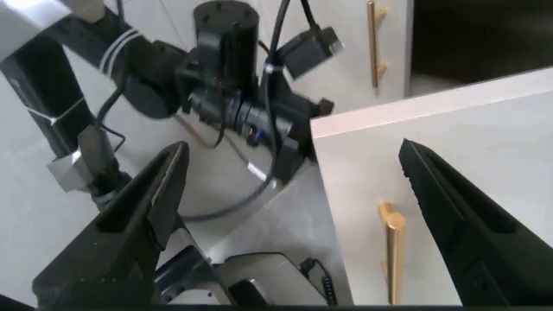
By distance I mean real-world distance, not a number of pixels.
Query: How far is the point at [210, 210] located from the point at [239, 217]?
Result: Somewhere around 13.2 cm.
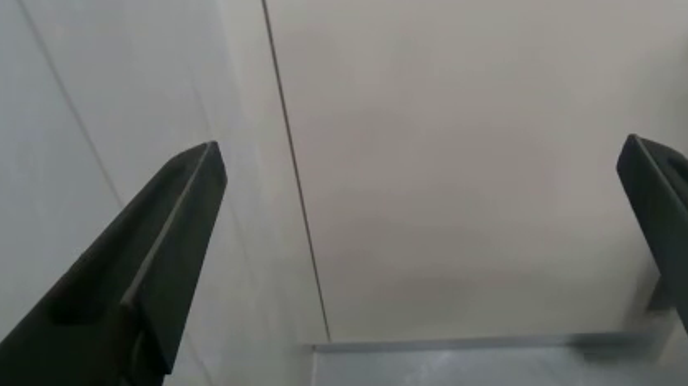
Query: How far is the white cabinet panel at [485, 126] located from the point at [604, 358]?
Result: Somewhere around 46.9 cm.
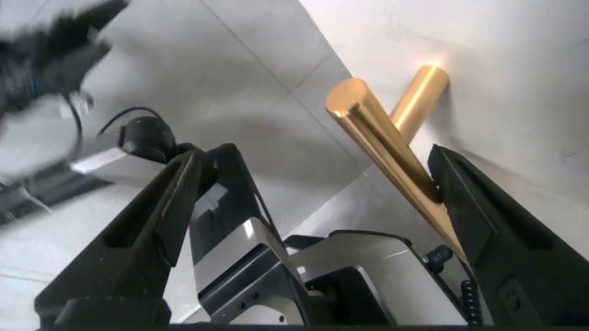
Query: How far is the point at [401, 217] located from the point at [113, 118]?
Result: Somewhere around 78.6 cm.
